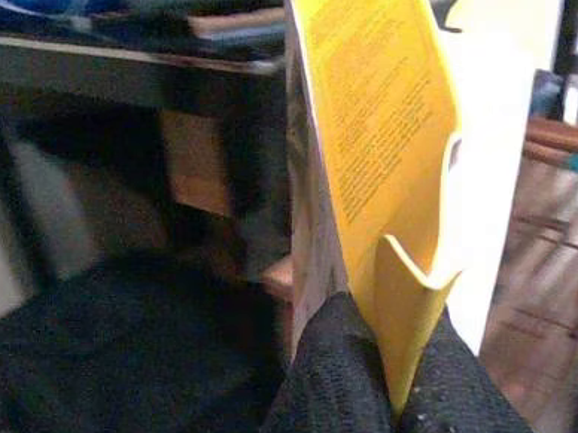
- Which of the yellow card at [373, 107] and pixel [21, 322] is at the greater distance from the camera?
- pixel [21, 322]
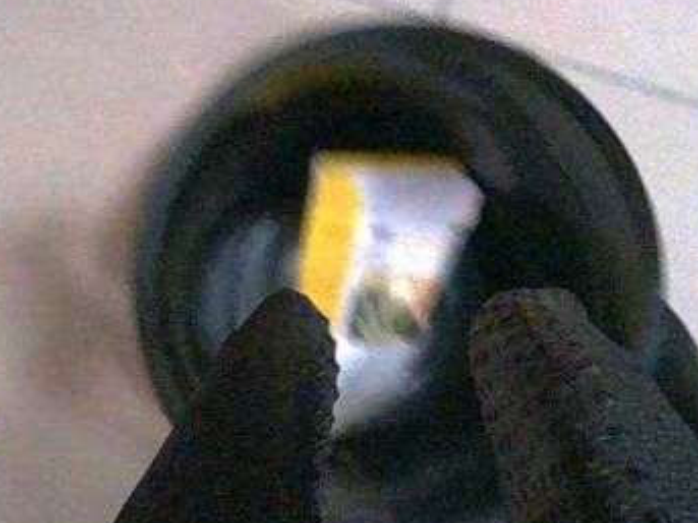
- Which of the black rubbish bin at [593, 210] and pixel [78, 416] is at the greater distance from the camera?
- pixel [78, 416]
